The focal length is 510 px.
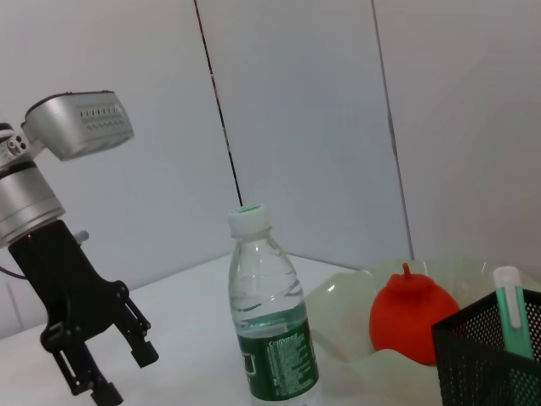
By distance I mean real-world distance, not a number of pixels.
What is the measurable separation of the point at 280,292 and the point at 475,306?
14.3cm

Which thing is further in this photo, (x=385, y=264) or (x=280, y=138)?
(x=280, y=138)

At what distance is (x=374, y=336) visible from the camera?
48.3cm

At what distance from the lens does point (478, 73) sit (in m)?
0.495

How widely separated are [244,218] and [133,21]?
1.891 ft

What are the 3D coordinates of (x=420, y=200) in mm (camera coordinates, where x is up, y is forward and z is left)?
(3, 602, -176)

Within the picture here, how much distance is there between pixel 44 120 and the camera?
382 mm

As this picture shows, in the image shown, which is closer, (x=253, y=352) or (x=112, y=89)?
(x=253, y=352)

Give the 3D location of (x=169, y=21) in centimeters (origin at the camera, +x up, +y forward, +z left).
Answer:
(30.2, 86.8, 16.8)

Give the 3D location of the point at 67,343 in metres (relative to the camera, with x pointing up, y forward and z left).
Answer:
(-0.106, 0.394, 0.153)

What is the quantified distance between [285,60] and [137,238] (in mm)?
388

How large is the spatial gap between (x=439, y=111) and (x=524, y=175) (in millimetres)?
110

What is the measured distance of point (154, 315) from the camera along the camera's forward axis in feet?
2.403

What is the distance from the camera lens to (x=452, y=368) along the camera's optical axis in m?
0.292

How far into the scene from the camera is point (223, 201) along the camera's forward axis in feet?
3.114

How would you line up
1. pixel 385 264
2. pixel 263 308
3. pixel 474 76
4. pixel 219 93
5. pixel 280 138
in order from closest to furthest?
pixel 263 308, pixel 474 76, pixel 385 264, pixel 280 138, pixel 219 93

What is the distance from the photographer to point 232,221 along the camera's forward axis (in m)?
0.396

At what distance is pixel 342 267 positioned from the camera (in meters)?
0.762

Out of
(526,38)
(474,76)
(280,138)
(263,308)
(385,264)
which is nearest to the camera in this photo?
(263,308)

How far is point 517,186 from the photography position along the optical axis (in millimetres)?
496

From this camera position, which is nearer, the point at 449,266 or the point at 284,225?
the point at 449,266

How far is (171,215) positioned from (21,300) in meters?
0.264

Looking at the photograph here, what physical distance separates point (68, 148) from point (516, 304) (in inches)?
12.76
